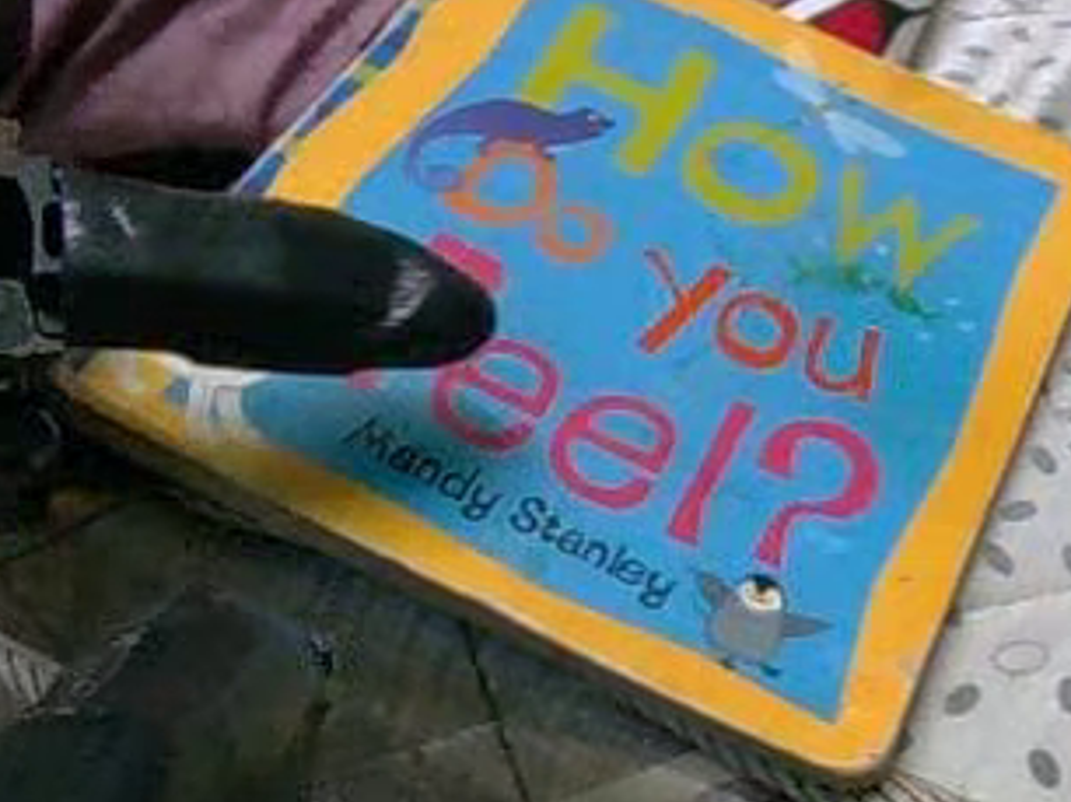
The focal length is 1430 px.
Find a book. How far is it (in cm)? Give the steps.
Location: (785, 271)
Opposite edges: (271, 155), (997, 478)
Apparent span = √((997 − 271)² + (478 − 155)²) = 795 px
Real span ≈ 16.8 cm
Depth = focal length × real span ÷ apparent span = 1430 × 16.8 ÷ 795 = 30.2 cm
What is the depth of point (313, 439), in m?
0.27
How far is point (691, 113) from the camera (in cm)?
32.4
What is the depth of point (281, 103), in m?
0.32
